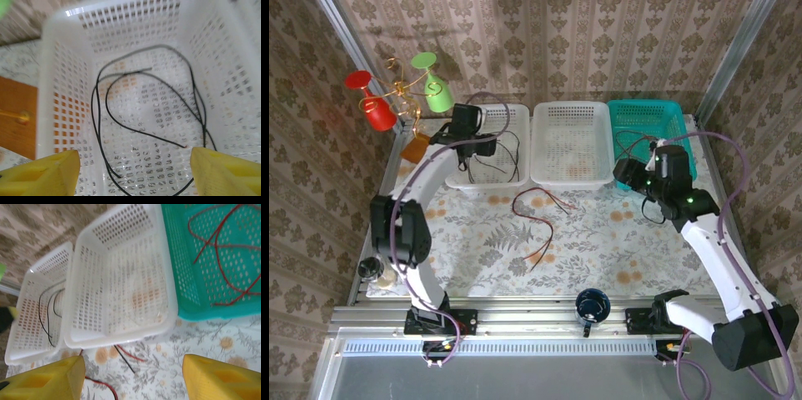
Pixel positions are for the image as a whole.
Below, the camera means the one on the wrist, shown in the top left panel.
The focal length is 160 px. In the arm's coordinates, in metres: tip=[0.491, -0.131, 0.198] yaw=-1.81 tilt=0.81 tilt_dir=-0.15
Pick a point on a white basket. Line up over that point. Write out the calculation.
White basket: at (53, 94)
Going straight down, the gripper lands at: (144, 156)
Offset right in the image ≈ -0.113 m
Offset up in the image ≈ 0.078 m
Image right, in the arm's axes = (cos(yaw), sin(yaw)) = (cos(-1.81), sin(-1.81)) = (-0.237, -0.972)
Image up, in the arm's axes = (-sin(yaw), cos(yaw)) = (0.972, -0.237)
Move = offset right · image right + offset up · image up = -0.113 · (-0.237, -0.972) + 0.078 · (0.972, -0.237) = (0.103, 0.091) m
Target = tip + move = (0.491, -0.131) + (0.103, 0.091) = (0.594, -0.040) m
Length of the move = √(0.103² + 0.091²) = 0.137 m
Lined up to begin with (within 0.02 m)? 0.137 ≥ 0.02, so no
